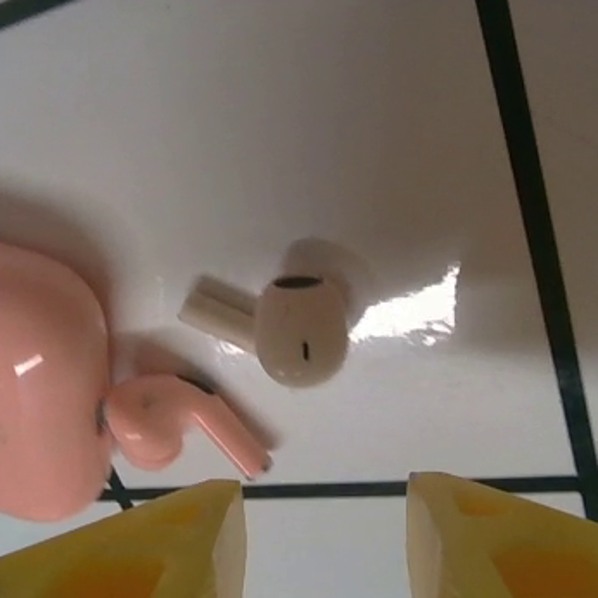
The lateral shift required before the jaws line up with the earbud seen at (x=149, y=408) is 31mm left.
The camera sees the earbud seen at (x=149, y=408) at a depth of 124mm.
